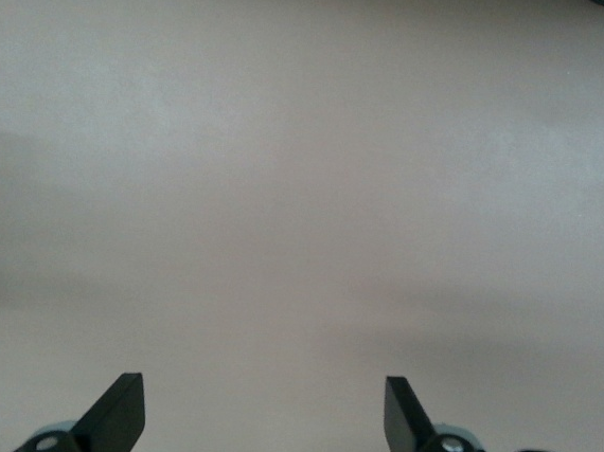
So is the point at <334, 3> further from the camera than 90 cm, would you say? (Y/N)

N

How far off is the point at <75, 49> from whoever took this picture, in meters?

About 0.551 m.

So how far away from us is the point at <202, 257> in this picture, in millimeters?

I'd say 573 mm.

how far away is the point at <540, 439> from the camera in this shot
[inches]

The camera is 23.2 in from the point at <540, 439>.

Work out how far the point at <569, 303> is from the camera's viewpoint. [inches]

It's roughly 22.5 in from the lens.

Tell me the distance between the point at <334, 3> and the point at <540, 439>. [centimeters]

I'd say 67.8 cm.

